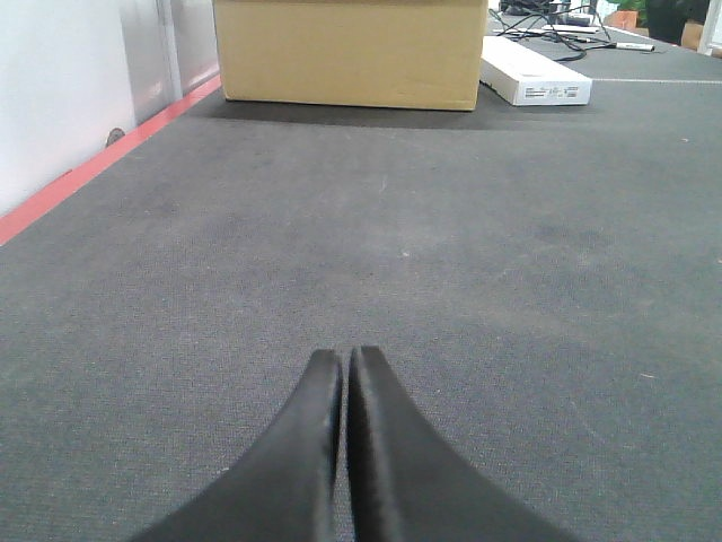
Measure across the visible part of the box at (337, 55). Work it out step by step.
True size ≈ 45.0 cm
Edge pixels: (219, 55), (481, 55)
Size in the image = 481 - 219 = 262 px
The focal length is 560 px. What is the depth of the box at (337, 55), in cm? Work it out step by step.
Depth = focal length * true size / size in the image = 560 * 45.0 / 262 = 96.2 cm
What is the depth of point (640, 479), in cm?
29.3
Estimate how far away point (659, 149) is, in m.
0.802
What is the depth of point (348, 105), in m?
1.014
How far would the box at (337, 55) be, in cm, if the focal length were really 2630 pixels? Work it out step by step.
Depth = focal length * true size / size in the image = 2630 * 45.0 / 262 = 451.7 cm
